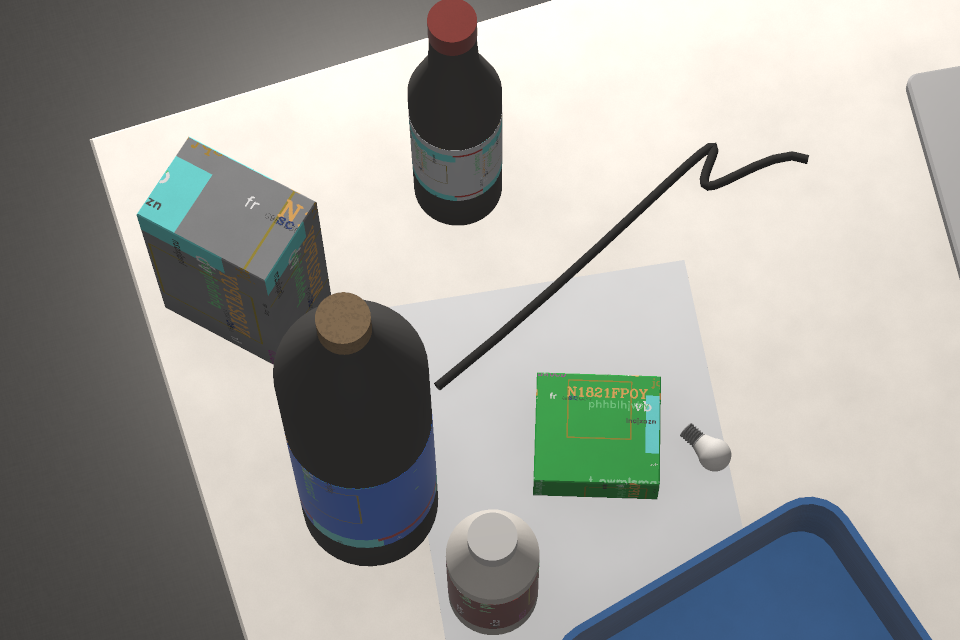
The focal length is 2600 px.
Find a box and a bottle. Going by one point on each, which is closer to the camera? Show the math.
Box: at (234, 248), depth: about 158.8 cm
Bottle: at (359, 428), depth: about 144.4 cm
Compare the depths: 144.4 < 158.8
Answer: bottle
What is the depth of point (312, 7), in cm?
287.1
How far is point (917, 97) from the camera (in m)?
1.78
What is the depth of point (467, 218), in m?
1.75
